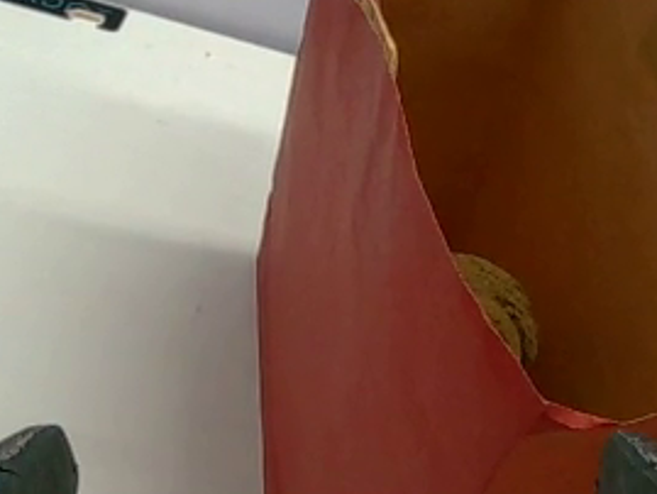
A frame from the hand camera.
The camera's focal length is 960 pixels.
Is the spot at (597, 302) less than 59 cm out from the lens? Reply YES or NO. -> YES
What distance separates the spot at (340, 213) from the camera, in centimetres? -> about 31.2 cm
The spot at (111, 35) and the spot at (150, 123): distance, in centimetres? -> about 10.1 cm
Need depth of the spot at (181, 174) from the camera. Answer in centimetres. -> about 62.3 cm
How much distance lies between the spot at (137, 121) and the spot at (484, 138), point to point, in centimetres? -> about 25.1 cm
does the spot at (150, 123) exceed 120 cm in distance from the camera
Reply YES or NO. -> NO
